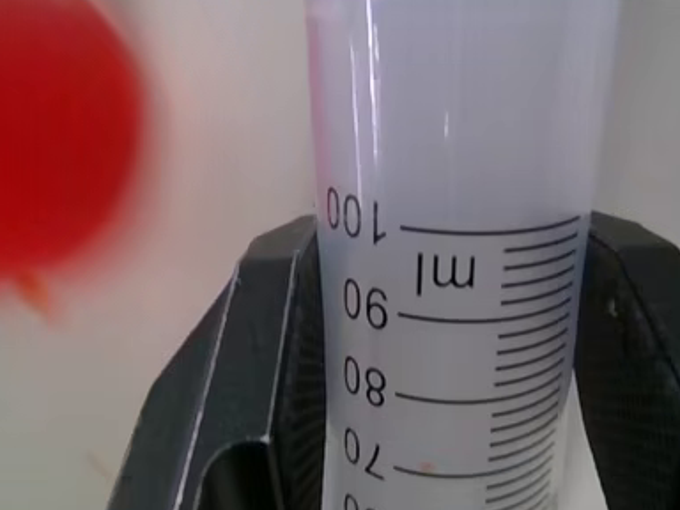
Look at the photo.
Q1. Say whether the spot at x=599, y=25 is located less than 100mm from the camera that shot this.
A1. Yes.

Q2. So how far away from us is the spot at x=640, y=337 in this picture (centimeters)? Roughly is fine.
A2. ~7cm.

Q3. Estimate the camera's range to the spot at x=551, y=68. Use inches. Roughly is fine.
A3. ~3in.

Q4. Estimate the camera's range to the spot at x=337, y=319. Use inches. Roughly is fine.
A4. ~3in.

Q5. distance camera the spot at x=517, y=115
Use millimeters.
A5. ~69mm.

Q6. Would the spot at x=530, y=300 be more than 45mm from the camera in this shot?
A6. Yes.

